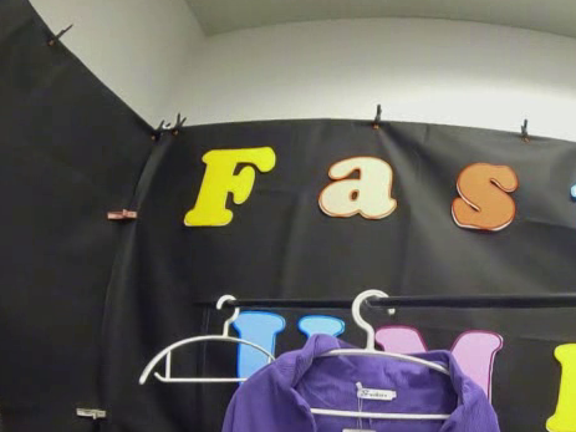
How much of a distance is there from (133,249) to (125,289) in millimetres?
149

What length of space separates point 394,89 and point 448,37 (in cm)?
55.4

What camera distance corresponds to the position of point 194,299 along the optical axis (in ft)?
3.937

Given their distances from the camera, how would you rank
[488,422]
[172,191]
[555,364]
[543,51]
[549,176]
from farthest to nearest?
1. [543,51]
2. [172,191]
3. [549,176]
4. [555,364]
5. [488,422]

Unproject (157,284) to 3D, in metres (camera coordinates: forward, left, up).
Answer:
(1.252, 0.441, -0.218)

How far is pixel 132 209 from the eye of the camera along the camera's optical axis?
53.70 inches

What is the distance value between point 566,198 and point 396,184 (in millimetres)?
546

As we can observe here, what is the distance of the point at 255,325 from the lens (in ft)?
3.591

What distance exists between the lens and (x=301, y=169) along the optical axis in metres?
1.296

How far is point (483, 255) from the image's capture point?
102.2 centimetres

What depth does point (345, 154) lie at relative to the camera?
128.7 cm

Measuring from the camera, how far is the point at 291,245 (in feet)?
3.857

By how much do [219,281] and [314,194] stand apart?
0.410 m

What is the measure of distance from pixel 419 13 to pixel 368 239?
180.0 centimetres

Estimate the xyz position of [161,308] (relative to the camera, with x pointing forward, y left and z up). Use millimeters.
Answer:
(1224, 428, -297)

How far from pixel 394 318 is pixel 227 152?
855 mm

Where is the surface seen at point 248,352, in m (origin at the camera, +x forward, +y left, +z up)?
(1.084, 0.133, -0.424)

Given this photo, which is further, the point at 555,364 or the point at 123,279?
the point at 123,279

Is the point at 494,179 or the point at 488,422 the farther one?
the point at 494,179

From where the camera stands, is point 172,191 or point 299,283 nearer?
point 299,283

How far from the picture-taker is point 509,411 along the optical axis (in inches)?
32.33

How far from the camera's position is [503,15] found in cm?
184.2

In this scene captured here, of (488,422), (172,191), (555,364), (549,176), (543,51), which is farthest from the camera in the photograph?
(543,51)
